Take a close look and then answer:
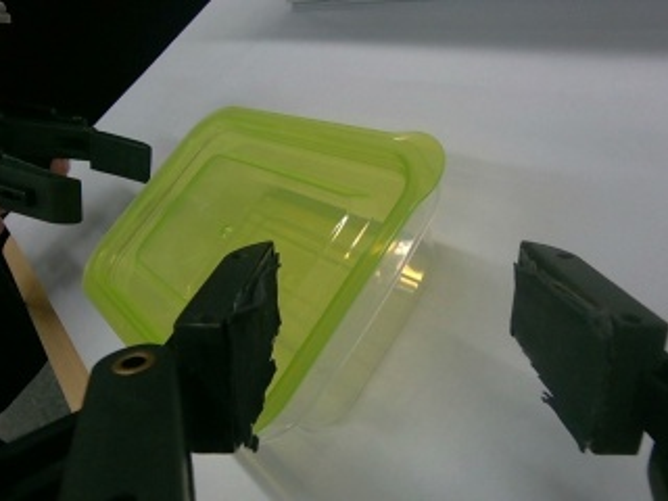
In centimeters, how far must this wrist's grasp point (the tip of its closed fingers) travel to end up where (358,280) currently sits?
2.3

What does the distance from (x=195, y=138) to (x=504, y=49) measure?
0.161 meters

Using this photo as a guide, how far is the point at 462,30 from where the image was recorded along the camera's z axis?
245 mm

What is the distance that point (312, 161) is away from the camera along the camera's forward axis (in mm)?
189

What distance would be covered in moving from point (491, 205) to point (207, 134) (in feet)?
0.461

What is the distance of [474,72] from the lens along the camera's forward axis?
22.4 cm

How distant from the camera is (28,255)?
404 millimetres

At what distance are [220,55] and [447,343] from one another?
341mm

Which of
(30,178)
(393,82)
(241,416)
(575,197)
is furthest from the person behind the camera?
(393,82)

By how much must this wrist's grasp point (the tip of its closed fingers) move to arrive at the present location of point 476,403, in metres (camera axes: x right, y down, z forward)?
(0.032, 0.042, 0.035)

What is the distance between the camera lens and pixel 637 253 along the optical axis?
5.56 inches

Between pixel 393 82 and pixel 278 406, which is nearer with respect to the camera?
pixel 278 406

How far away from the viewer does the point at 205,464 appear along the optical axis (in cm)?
19.2

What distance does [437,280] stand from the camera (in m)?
0.177

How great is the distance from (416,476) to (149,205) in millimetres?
168

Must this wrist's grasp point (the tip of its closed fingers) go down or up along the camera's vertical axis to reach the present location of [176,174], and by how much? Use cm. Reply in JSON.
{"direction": "up", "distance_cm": 4.6}

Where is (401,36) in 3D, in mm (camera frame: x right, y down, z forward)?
(41, -129, 272)

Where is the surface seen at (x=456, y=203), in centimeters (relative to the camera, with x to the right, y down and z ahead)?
(5.2, -2.0, 19.1)

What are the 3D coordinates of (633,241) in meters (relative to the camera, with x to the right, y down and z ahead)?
(0.099, -0.003, 0.144)

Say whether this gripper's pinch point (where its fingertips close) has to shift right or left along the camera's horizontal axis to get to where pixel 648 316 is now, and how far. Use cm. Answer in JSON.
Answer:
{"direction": "right", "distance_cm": 3.4}

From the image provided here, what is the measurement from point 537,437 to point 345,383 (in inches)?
2.82

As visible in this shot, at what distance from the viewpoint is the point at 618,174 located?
6.23 inches

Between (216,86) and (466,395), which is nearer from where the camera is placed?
(466,395)

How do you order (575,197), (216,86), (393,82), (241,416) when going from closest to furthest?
1. (241,416)
2. (575,197)
3. (393,82)
4. (216,86)

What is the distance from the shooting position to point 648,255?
0.458 ft

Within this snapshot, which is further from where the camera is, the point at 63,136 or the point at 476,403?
the point at 63,136

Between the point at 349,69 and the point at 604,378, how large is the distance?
0.835ft
